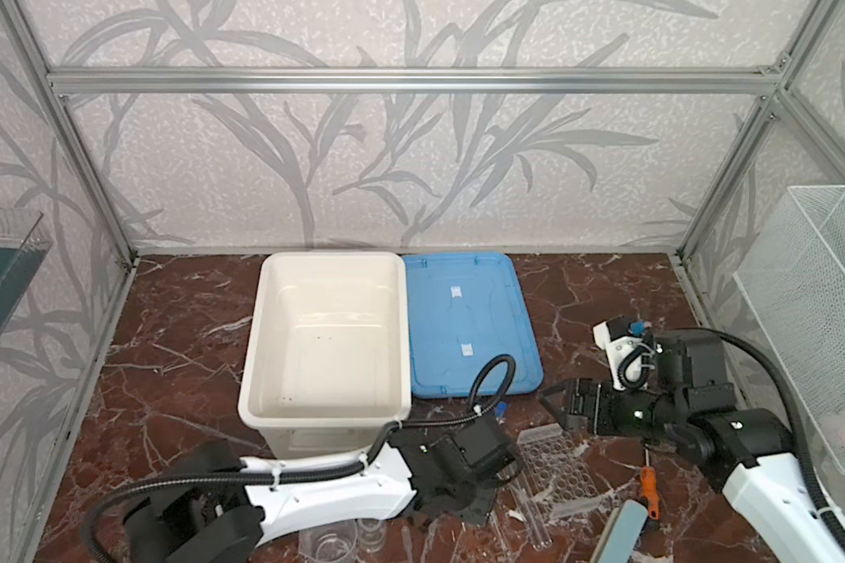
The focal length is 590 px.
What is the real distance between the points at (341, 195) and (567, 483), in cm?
67.1
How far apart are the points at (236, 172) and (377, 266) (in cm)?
36.1
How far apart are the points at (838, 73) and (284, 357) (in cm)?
98.1
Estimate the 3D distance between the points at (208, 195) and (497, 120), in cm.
57.7
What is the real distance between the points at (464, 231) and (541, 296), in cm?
21.1
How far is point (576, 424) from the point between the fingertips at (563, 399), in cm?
9.2
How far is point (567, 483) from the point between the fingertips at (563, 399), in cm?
16.9
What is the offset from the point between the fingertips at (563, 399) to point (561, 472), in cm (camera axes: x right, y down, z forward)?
3.1, 13.1, 10.7
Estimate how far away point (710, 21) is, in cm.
91.9
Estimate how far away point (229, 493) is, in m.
0.492
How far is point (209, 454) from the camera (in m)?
0.481
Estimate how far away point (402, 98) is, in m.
1.017
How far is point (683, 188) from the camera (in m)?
1.174
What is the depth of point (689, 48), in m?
0.956
